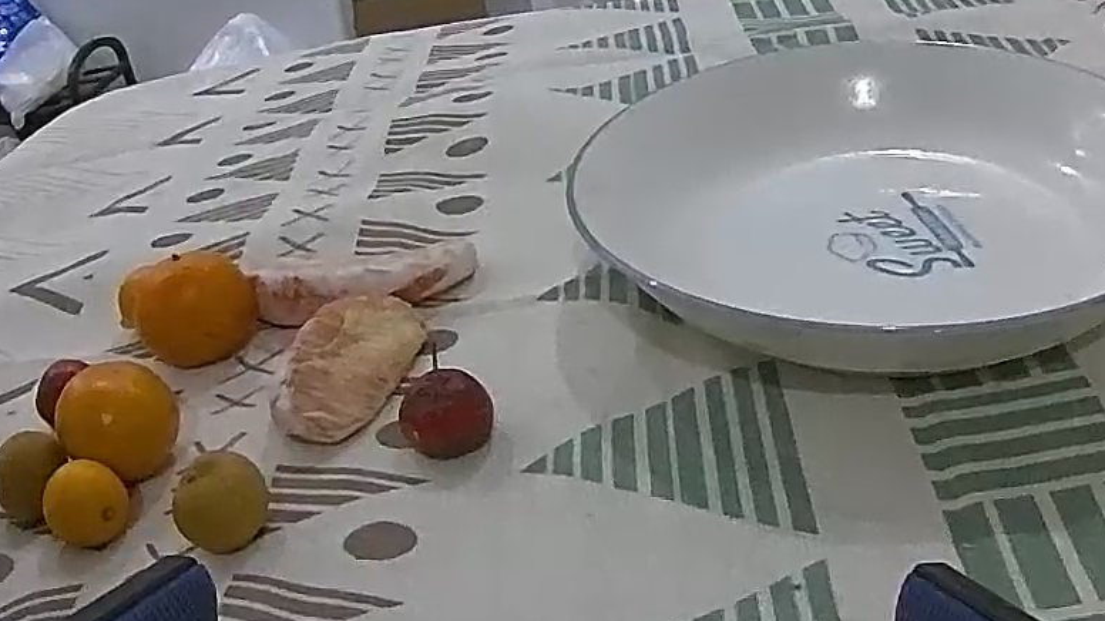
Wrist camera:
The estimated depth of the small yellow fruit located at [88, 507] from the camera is 28 cm.
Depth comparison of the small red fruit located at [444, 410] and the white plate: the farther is the white plate.
